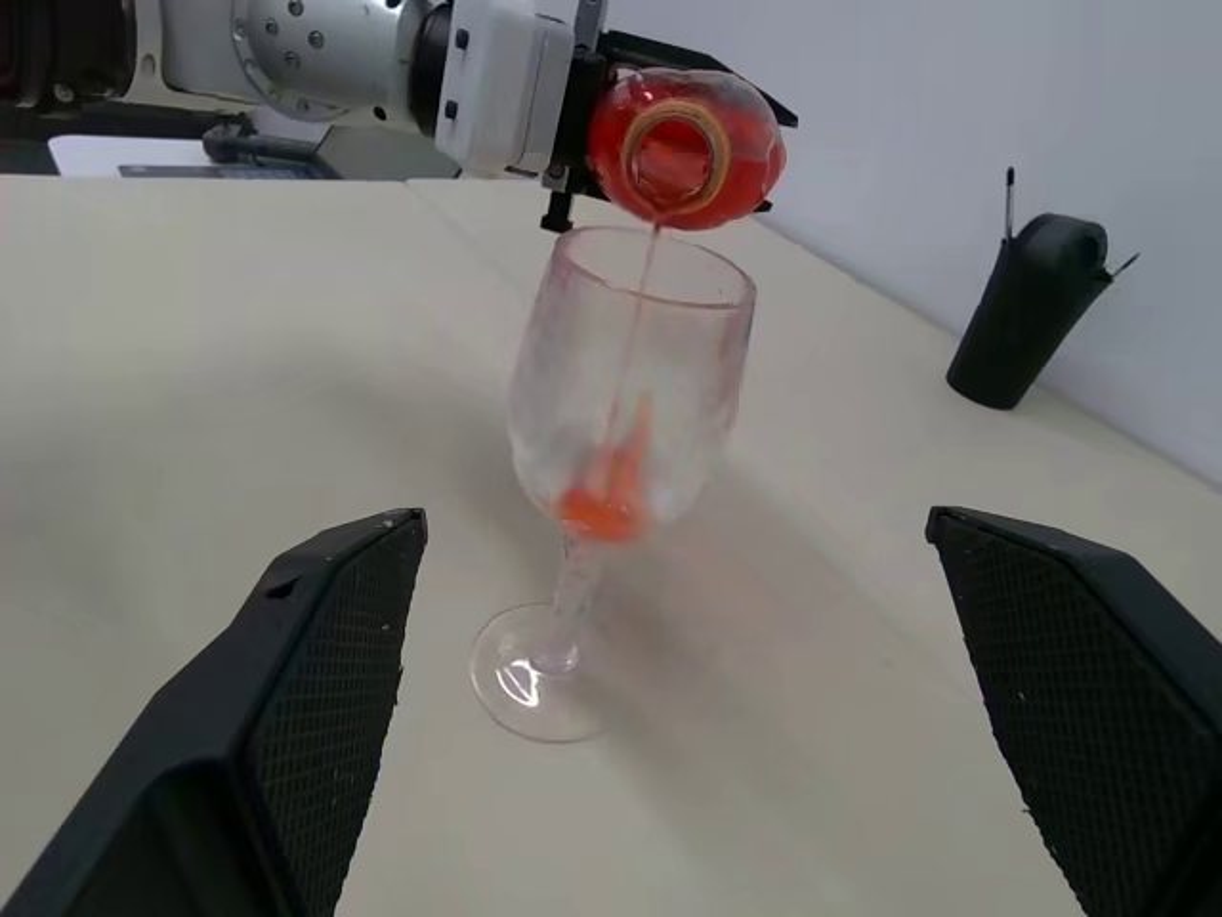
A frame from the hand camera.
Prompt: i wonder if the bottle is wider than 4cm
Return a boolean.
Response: True

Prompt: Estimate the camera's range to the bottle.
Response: 23.9cm

